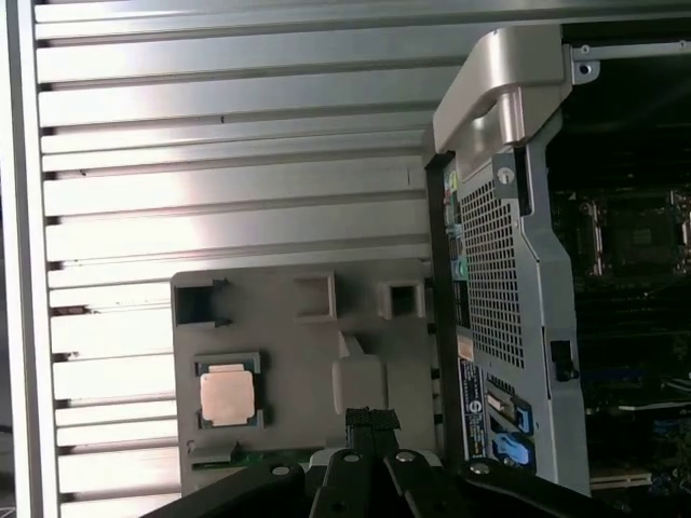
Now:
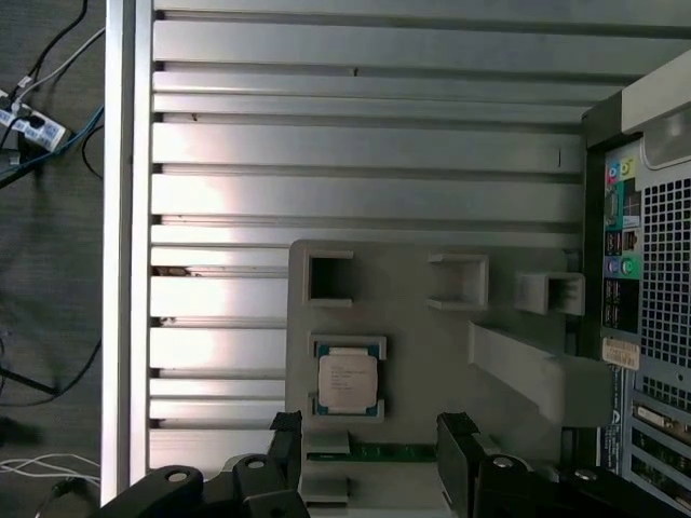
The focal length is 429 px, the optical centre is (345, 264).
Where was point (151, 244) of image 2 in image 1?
[50, 288]
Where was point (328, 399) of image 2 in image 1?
[211, 414]
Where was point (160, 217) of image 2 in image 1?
[57, 263]
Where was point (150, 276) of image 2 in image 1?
[50, 317]
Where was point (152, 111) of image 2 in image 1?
[43, 171]
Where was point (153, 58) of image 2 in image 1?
[41, 125]
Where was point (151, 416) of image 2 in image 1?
[59, 444]
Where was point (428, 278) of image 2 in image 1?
[297, 296]
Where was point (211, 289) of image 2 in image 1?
[108, 323]
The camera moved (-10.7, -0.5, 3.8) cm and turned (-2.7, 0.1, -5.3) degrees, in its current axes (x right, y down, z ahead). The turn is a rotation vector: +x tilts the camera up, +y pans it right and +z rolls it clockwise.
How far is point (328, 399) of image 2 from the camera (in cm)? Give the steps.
Same point in image 1: (211, 414)
Lens distortion: small
With the camera's turn undone = (211, 414) rotated by (2.7, -0.1, 5.3) degrees = (200, 379)
Disparity in x = 200 − 328 = -128 px
Pixels from centre = 200 − 345 = -145 px
Depth = (focal length × move right − pixels from centre × move ahead) / disparity = (429 × (-10.7) − (-145) × 3.8) / (-128) = (-4590.3 − (-551)) / (-128) = -4039.3 / (-128) = 31.6 cm
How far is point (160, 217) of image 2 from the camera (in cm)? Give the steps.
Same point in image 1: (57, 263)
Lens distortion: small
With the camera's turn undone = (57, 263) rotated by (2.7, -0.1, 5.3) degrees = (57, 216)
Disparity in x = 57 − 160 = -103 px
Pixels from centre = 57 − 345 = -288 px
Depth = (focal length × move right − pixels from centre × move ahead) / disparity = (429 × (-10.7) − (-288) × 3.8) / (-103) = (-4590.3 − (-1094.4)) / (-103) = -3495.9 / (-103) = 33.9 cm
